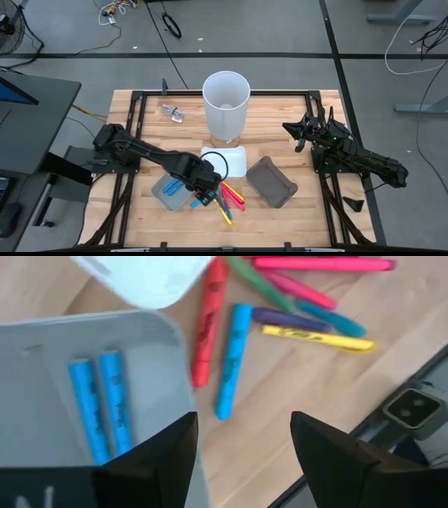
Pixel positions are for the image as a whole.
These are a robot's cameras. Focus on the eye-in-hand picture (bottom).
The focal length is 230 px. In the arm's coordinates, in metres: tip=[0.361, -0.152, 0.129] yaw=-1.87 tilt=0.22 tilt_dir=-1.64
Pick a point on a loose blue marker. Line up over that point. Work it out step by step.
Loose blue marker: at (231, 361)
Where the gripper would land: (209, 368)
Offset right in the picture: about 0.021 m
Offset up in the picture: about 0.006 m
Picture right, in the arm's axes = (cos(yaw), sin(yaw)) = (cos(-1.87), sin(-1.87)) = (-0.295, -0.956)
Picture up, in the arm's axes = (-sin(yaw), cos(yaw)) = (0.956, -0.295)
Move = offset right * picture right + offset up * picture up = 0.021 * (-0.295, -0.956) + 0.006 * (0.956, -0.295) = (0.000, -0.022) m
Goal = tip + move = (0.361, -0.152) + (0.000, -0.022) = (0.361, -0.174) m
Distance to move = sqrt(0.000^2 + (-0.022)^2) = 0.022 m
Lined up before the move (within 0.02 m)? 0.022 >= 0.02, so no
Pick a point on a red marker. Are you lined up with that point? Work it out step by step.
Red marker: at (208, 322)
Where the gripper would land: (209, 368)
Offset right in the picture: about -0.001 m
Offset up in the picture: about 0.044 m
Picture right, in the arm's axes = (cos(yaw), sin(yaw)) = (cos(-1.87), sin(-1.87)) = (-0.295, -0.956)
Picture up, in the arm's axes = (-sin(yaw), cos(yaw)) = (0.956, -0.295)
Move = offset right * picture right + offset up * picture up = -0.001 * (-0.295, -0.956) + 0.044 * (0.956, -0.295) = (0.042, -0.012) m
Goal = tip + move = (0.361, -0.152) + (0.042, -0.012) = (0.403, -0.164) m
Distance to move = sqrt(0.042^2 + (-0.012)^2) = 0.044 m
Lined up (within 0.02 m)? 0.044 >= 0.02, so no
